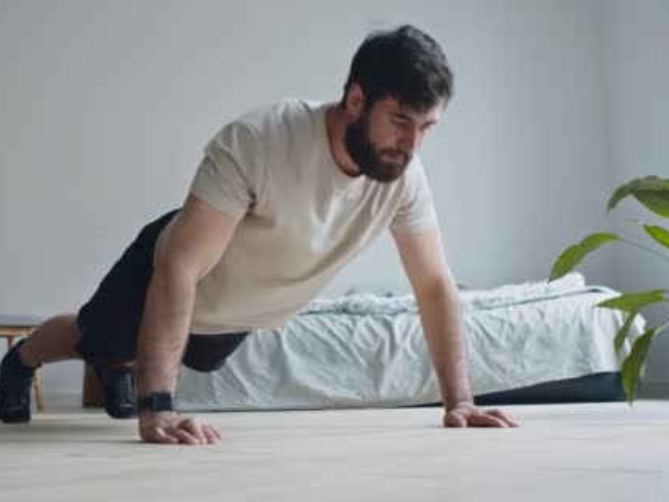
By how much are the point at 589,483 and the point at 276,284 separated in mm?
1143

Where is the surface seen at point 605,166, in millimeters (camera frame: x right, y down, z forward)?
(1410, -441, 5239)

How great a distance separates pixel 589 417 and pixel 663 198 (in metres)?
0.54

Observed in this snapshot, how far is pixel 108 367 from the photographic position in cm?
227

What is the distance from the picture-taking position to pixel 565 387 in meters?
3.62

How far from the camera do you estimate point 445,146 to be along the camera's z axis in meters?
5.24

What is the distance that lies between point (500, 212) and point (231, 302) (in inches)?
133

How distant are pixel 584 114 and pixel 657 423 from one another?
346 cm

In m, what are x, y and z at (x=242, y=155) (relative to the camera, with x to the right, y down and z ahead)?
(-0.16, -0.17, 1.74)

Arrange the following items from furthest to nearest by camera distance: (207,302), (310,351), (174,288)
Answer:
1. (310,351)
2. (207,302)
3. (174,288)

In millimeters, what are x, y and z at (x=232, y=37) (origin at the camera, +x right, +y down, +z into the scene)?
(-517, -1087, 5007)

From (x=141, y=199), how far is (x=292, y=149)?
120 inches

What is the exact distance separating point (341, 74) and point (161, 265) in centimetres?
359

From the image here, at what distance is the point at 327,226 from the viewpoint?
1.90 meters

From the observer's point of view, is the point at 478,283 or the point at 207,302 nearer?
the point at 207,302

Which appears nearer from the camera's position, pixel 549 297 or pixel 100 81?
pixel 549 297

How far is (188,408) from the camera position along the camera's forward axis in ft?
11.5

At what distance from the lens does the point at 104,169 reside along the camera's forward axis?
468cm

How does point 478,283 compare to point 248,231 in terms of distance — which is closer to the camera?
point 248,231

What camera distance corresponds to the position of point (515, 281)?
5199mm

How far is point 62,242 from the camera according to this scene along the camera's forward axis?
4.57 metres

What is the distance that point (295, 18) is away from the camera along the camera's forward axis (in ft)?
16.8

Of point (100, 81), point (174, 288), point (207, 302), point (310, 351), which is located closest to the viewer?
point (174, 288)
